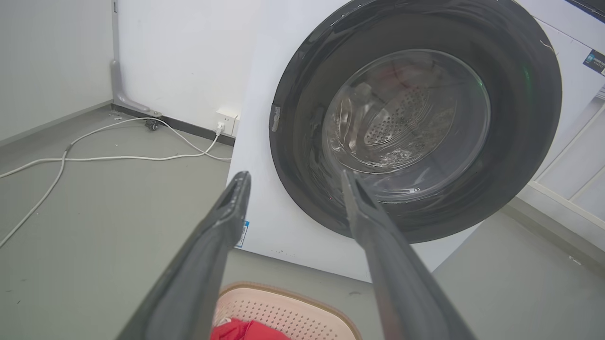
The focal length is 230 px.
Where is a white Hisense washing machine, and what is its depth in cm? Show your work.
Location: (404, 92)
Endpoints: (236, 140), (551, 140)
Apparent span = 551 - 236 = 315 px
Real span ≈ 56.6 cm
Depth = focal length * real span / apparent span = 230 * 56.6 / 315 = 41.3 cm
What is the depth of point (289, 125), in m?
0.419
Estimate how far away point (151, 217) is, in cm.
69.3
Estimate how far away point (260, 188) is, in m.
0.531
